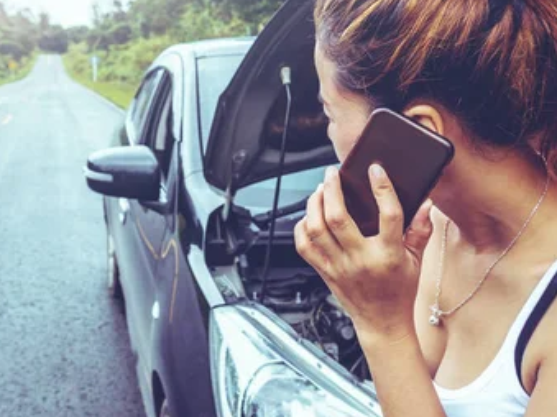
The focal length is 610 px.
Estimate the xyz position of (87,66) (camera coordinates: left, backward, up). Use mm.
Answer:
(17760, -54494, 13246)

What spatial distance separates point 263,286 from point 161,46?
2715 centimetres

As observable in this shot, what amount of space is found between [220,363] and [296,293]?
61cm

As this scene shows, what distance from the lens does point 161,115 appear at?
120 inches

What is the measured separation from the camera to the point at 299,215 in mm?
2249

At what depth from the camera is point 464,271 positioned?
1.19 meters

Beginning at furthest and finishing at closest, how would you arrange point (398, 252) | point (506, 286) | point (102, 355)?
point (102, 355)
point (506, 286)
point (398, 252)

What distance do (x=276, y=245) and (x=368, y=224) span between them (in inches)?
48.3

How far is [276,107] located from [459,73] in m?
1.16

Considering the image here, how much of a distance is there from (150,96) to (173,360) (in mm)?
2145

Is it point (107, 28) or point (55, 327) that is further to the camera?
point (107, 28)

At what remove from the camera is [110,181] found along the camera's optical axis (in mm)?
2375

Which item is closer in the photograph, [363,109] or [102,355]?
[363,109]

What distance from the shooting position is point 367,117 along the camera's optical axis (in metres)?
1.02

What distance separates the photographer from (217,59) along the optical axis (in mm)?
2903

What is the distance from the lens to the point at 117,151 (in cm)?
243

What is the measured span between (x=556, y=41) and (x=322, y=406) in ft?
3.08

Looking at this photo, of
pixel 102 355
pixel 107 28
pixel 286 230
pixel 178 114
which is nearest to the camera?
pixel 286 230

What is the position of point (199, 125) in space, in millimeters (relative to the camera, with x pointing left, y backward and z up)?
(326, -2458, 342)

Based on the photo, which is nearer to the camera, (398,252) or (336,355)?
(398,252)

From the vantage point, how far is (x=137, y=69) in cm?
2699

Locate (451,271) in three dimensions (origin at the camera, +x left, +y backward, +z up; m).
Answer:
(-0.34, -1.24, -0.12)

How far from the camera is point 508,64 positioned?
0.91 meters
